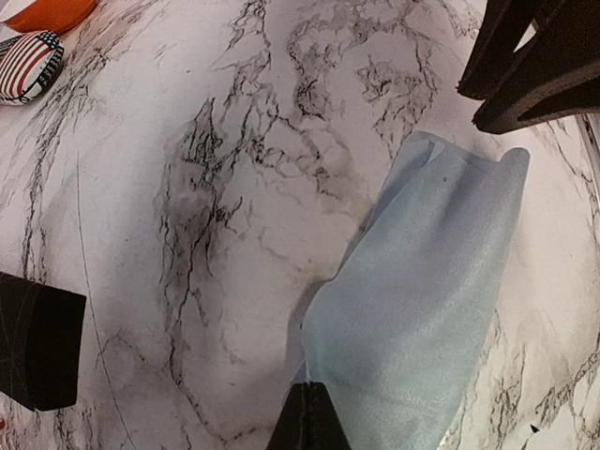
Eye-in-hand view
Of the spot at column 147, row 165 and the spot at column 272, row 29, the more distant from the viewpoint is the spot at column 272, row 29.
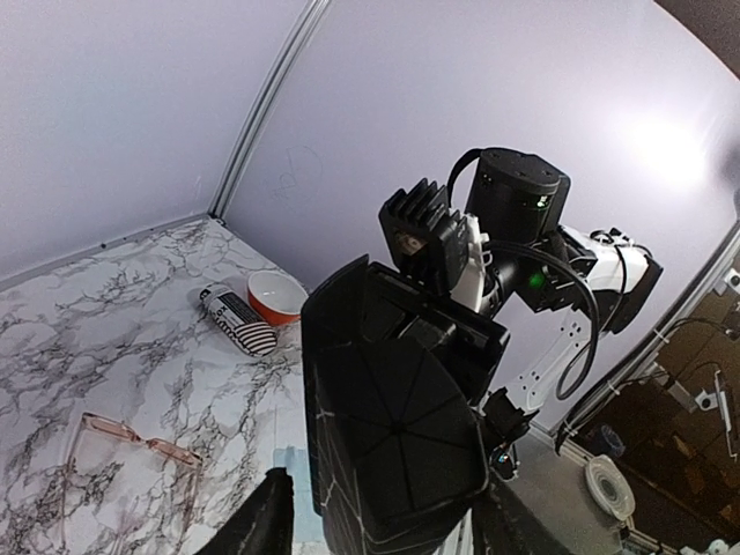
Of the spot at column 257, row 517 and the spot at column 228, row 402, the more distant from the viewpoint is the spot at column 228, row 402.
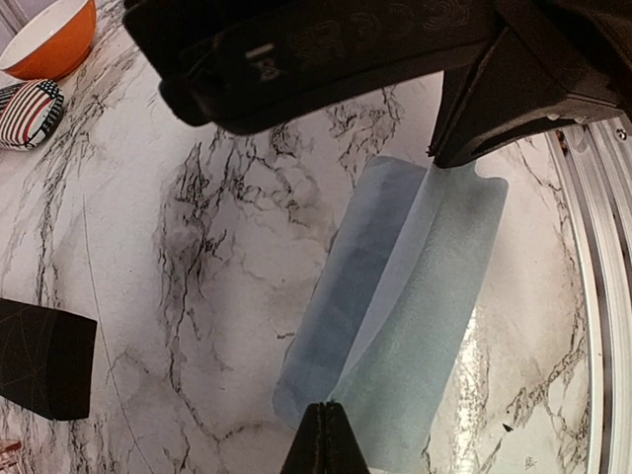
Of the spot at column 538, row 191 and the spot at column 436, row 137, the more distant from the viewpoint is the spot at column 538, row 191.
